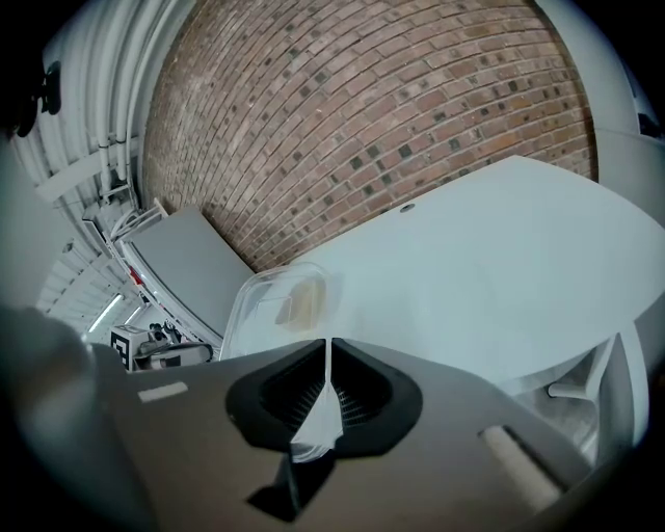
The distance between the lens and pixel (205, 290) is 32 in.
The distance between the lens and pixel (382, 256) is 16 in.
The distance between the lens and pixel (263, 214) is 33 in.
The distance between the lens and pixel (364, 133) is 19 in.
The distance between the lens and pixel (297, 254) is 38 in.
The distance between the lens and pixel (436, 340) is 7 in.
